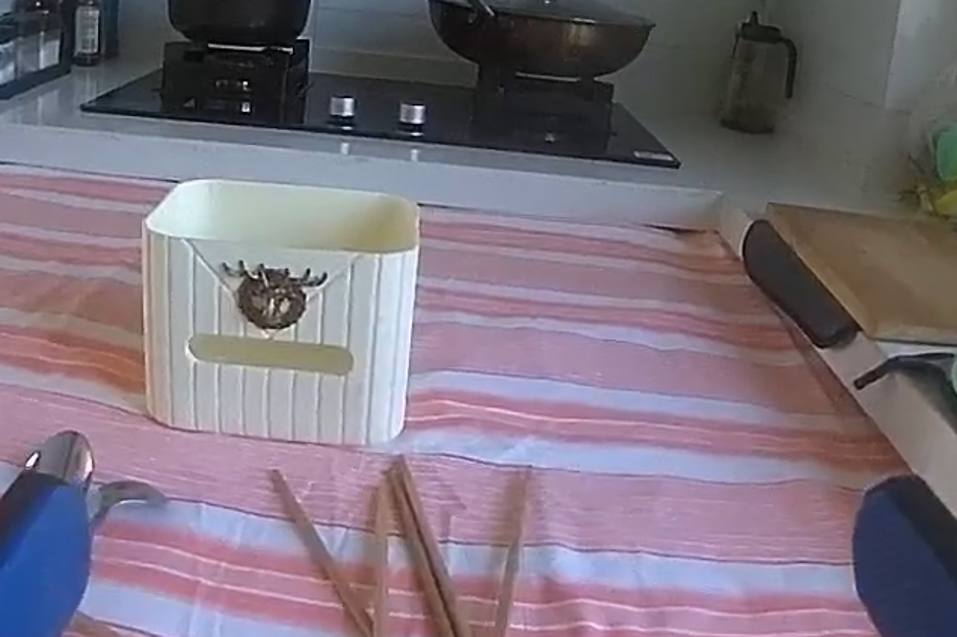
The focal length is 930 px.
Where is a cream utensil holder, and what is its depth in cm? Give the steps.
Position in the image: (276, 293)
Endpoints: (144, 301), (410, 322)
Span in the image = √((410 − 144)² + (322 − 301)²) = 267 px
True span ≈ 15.7 cm
Depth = focal length × true span / span in the image = 930 × 15.7 / 267 = 54.7 cm
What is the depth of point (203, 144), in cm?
100.9
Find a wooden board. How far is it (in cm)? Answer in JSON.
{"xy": [915, 280], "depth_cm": 71.9}
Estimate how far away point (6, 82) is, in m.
1.148
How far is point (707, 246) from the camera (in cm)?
100.3
